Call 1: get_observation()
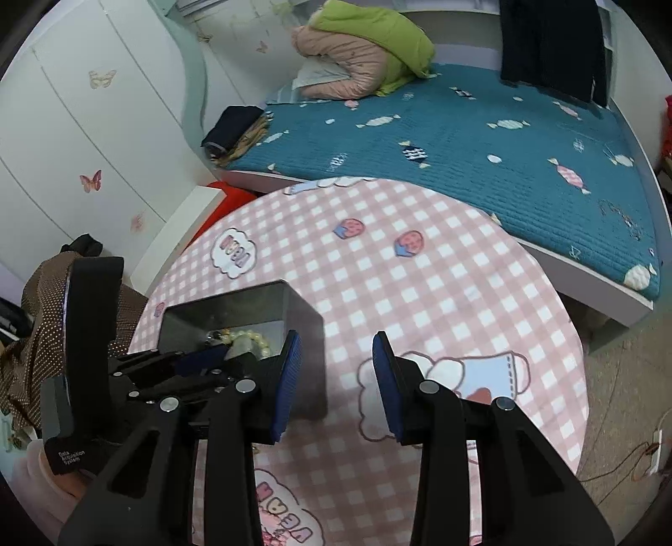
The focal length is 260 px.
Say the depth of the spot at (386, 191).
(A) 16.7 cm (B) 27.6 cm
(B)
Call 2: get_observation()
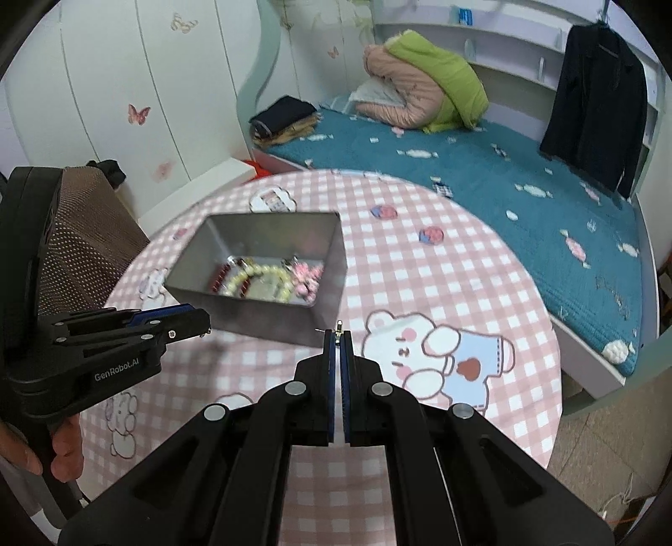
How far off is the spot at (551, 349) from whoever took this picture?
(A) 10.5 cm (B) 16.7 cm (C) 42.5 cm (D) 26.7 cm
(B)
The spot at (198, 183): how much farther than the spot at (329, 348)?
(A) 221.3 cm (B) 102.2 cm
(B)
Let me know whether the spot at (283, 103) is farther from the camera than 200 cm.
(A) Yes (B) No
(B)
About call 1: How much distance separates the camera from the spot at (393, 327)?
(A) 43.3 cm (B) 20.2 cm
(B)
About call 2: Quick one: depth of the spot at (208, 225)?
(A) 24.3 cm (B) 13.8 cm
(A)
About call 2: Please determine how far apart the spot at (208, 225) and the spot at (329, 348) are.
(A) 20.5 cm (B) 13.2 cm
(A)
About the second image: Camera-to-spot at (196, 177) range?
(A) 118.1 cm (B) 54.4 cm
(A)
